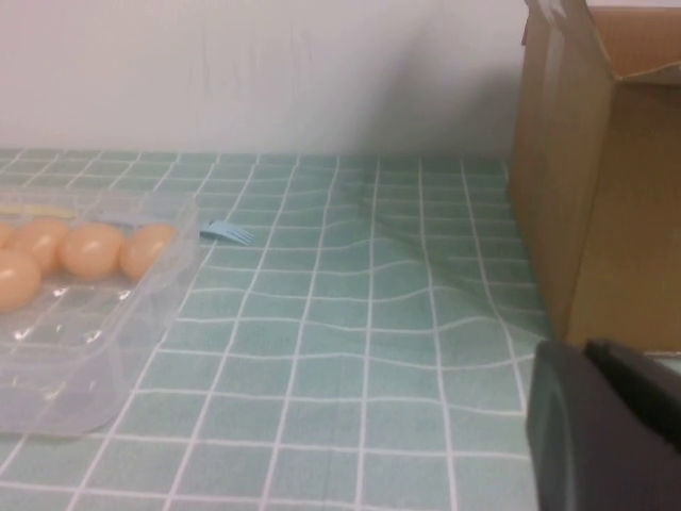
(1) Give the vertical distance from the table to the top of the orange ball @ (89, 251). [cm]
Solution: 4.3
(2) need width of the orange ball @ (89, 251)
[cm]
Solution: 4.3
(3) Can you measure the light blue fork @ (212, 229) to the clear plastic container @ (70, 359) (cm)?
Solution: 26.4
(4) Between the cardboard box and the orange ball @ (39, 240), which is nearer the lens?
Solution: cardboard box
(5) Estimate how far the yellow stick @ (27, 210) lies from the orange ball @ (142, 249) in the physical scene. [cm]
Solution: 12.4
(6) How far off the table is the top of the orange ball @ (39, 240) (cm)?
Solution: 4.5
